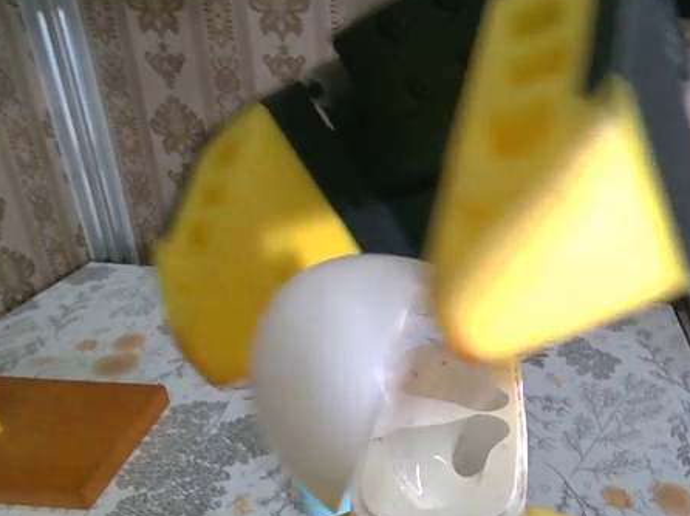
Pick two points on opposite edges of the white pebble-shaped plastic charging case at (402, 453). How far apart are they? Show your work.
Actual size ≈ 3.0 cm
Endpoints: (323, 499), (520, 385)
Apparent size = sqrt((520 - 323)^2 + (499 - 385)^2) = 228 px
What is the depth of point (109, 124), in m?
0.728
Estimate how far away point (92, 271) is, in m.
0.733
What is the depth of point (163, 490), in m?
0.412
